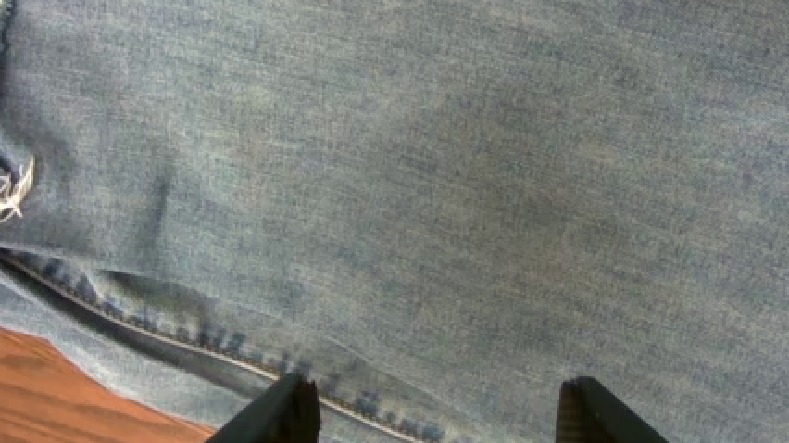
Approach-axis distance from fingertips to the denim, please. Answer in millimetres. Tell me briefly. That'd be 121 mm.
The denim: lateral and vertical shift needed to align the TCP? Answer in millimetres. Tell me briefly. Move 5 mm to the right and 3 mm up.
